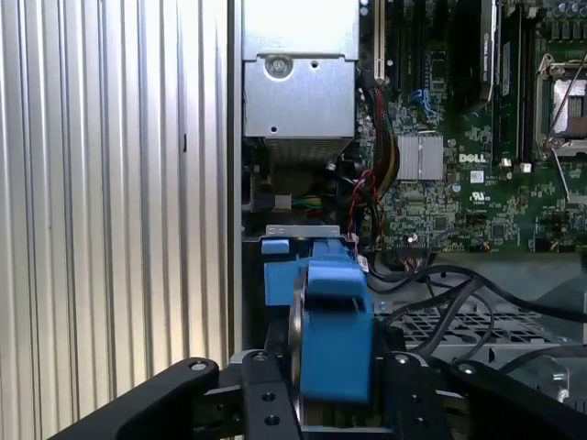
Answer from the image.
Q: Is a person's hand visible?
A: No, no hand can be seen.
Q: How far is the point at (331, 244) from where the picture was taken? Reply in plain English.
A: The point at (331, 244) sits 8.2 inches from the camera.
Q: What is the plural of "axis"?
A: Axes
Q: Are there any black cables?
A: Yes, there are.
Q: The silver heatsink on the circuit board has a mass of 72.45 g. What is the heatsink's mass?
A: 72.45 g
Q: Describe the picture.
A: A black gripper is at a blue plastic part inside an open computer case with a green circuit board and cables, beside a ridged metallic surface.
